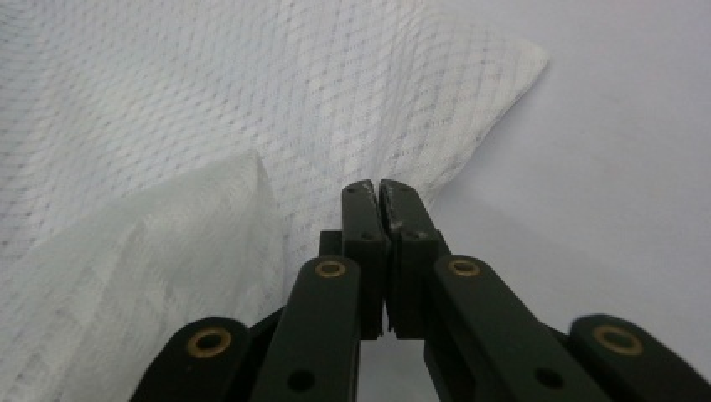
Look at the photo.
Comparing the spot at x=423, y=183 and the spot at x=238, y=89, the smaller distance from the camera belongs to the spot at x=423, y=183.
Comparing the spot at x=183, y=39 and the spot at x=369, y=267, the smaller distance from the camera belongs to the spot at x=369, y=267.
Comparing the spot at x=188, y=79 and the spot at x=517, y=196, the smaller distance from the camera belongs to the spot at x=517, y=196.
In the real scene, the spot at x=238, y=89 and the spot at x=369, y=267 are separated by 11.9 centimeters, point to point.
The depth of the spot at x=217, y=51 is 17.0 centimeters.
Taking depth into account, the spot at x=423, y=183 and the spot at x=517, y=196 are 3.6 centimeters apart.
